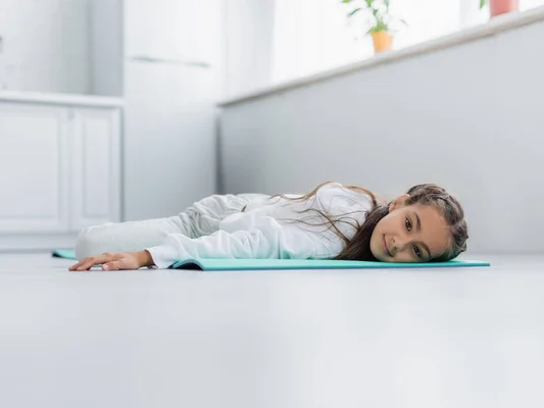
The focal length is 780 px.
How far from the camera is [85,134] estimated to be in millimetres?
4434

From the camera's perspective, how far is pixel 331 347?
2.30 feet

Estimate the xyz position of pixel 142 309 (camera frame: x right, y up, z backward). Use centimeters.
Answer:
(-17, -14, -101)

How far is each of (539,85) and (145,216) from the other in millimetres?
2700

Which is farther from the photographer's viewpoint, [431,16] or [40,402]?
[431,16]

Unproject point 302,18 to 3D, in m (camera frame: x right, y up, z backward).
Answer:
(0.18, 1.10, -4.63)

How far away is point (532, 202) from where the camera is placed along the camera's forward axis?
2.66 meters

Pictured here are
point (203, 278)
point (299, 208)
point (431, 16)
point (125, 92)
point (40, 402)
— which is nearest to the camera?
point (40, 402)

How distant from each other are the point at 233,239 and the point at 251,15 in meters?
3.25

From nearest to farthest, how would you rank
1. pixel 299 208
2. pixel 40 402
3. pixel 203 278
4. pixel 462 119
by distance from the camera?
pixel 40 402, pixel 203 278, pixel 299 208, pixel 462 119

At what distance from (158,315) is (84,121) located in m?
3.67

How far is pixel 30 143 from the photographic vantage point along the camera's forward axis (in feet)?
13.9

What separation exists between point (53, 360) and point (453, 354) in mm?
333

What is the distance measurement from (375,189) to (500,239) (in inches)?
29.5

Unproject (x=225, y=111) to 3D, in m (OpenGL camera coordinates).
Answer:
(-0.30, 0.58, -4.89)

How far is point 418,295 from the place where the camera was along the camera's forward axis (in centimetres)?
122

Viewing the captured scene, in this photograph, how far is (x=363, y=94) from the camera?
3.53 m

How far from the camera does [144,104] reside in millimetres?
4688

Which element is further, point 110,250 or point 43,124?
point 43,124

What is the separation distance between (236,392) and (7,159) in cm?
395

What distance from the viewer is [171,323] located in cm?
86

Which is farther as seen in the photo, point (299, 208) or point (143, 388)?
point (299, 208)

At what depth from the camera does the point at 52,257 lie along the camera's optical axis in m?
3.17
